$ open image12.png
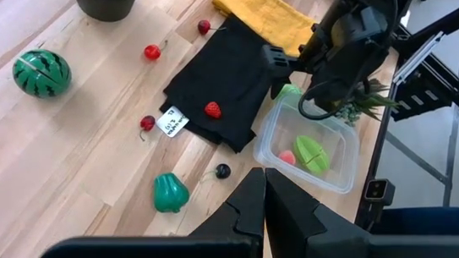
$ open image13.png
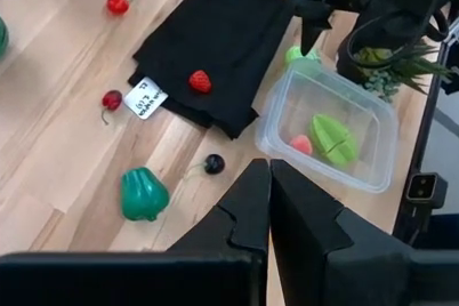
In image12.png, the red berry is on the left.
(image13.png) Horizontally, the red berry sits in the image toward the left.
